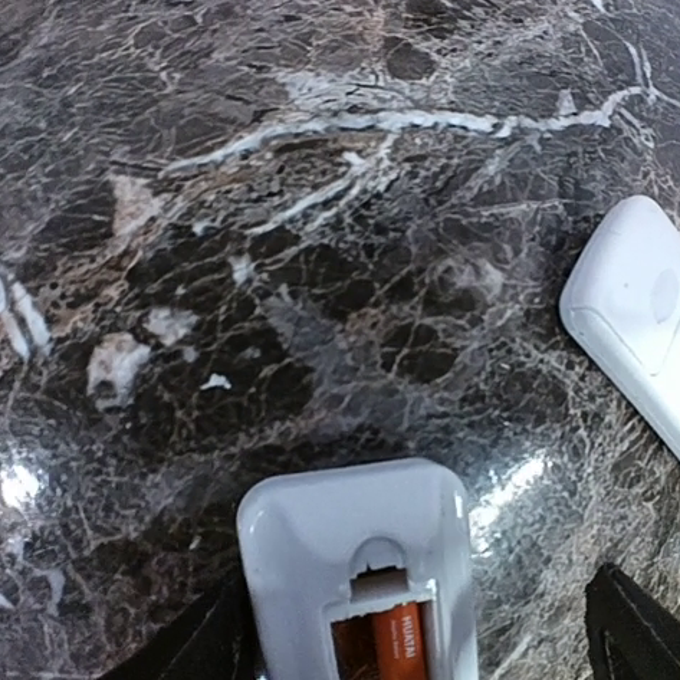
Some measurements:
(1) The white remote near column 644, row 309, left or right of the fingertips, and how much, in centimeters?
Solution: right 6.4cm
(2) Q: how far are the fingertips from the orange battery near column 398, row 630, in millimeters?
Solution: 8mm
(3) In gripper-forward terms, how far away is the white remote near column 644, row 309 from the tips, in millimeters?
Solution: 59mm
